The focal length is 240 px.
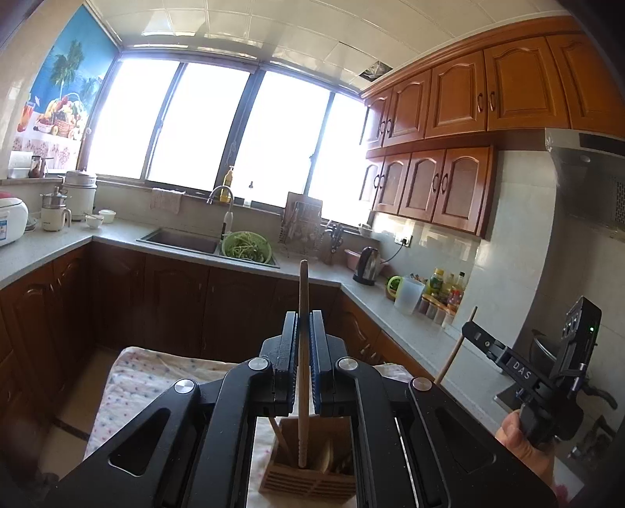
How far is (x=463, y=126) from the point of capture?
797 millimetres

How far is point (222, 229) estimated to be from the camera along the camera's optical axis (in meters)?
1.628

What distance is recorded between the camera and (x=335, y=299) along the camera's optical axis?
1377 mm

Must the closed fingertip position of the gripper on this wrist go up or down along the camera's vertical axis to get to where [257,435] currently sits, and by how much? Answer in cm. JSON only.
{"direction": "down", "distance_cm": 30.1}

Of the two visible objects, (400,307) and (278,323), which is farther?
(278,323)

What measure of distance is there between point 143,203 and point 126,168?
1.458 ft

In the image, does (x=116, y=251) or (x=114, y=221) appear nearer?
(x=116, y=251)

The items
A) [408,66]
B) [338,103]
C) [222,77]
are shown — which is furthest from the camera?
[338,103]

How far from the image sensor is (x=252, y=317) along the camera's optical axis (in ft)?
4.255

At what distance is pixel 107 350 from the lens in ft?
3.533

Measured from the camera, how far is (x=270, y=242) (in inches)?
68.33

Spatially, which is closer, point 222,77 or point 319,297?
point 319,297

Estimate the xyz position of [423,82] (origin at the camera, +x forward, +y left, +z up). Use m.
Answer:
(1.047, -0.753, 1.064)

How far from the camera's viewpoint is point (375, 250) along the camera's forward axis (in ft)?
4.795

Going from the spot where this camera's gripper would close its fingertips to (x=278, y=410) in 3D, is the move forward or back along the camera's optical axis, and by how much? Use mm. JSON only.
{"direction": "back", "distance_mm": 67}

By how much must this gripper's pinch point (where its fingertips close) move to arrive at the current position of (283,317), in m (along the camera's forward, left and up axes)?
(1.215, 0.097, -0.311)

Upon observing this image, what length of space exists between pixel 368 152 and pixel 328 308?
121.6 centimetres

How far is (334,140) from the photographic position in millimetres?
1923

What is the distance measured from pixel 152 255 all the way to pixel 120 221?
645 millimetres

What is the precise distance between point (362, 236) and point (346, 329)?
1.040 meters

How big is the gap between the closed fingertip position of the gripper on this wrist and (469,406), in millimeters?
697

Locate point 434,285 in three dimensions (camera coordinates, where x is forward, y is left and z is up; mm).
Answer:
(1250, -785, -168)

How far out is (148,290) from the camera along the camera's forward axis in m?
1.101

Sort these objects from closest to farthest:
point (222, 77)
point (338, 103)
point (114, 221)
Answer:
1. point (114, 221)
2. point (222, 77)
3. point (338, 103)

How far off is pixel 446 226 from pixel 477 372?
2.290 ft

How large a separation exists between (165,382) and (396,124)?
5.644 ft

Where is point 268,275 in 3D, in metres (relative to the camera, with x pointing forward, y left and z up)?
(1.257, 0.165, -0.101)
